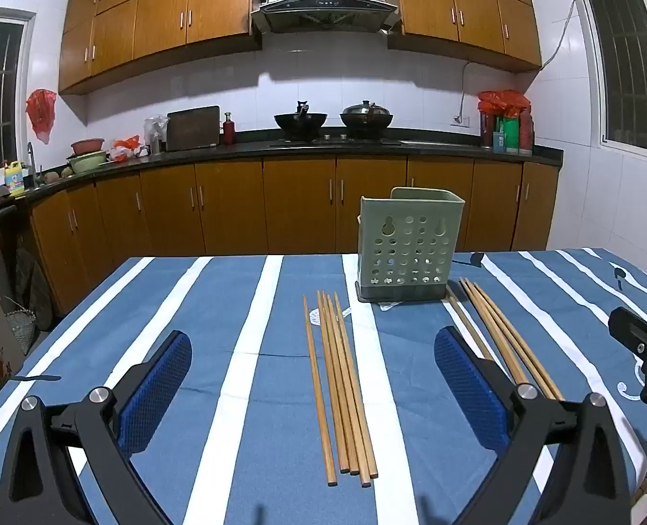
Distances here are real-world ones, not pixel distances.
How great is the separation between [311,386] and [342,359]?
4.5 cm

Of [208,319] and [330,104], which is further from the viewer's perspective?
[330,104]

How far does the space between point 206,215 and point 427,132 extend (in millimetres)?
1595

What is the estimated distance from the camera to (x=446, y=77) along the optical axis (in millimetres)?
1694

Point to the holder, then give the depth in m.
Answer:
(409, 243), 0.355 m

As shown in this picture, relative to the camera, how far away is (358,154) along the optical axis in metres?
1.416

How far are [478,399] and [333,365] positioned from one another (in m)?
0.217

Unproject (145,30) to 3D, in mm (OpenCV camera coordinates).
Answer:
(-1135, -1479, 1157)

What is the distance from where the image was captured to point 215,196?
1.477 metres

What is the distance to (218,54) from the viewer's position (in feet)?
5.159

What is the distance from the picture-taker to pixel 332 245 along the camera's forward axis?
1.628 meters

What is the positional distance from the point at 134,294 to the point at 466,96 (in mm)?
2330

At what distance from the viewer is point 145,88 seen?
164.4 cm

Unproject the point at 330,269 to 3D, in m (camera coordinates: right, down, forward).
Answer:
(0.011, 0.011, 0.475)

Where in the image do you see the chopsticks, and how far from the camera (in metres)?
(341,381), 0.261 metres

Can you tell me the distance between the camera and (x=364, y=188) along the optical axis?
1491mm

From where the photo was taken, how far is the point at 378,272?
0.378m

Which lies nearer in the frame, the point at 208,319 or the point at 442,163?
the point at 208,319

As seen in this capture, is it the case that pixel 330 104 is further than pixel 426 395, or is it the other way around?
pixel 330 104
